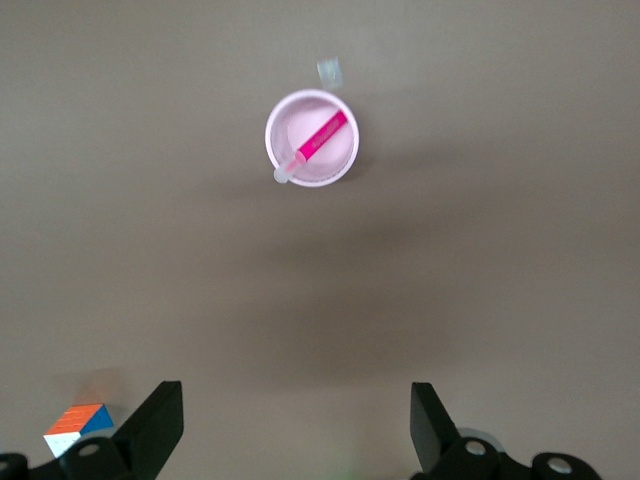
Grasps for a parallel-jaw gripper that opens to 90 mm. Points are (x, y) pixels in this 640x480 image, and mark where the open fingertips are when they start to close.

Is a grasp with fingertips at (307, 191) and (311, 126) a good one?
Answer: Yes

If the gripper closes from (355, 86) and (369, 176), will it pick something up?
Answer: No

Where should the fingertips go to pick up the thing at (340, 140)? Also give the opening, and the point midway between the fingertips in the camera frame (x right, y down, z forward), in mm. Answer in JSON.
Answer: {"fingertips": [[314, 124], [316, 189]], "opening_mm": 66, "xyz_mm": [-8, -88, 393]}

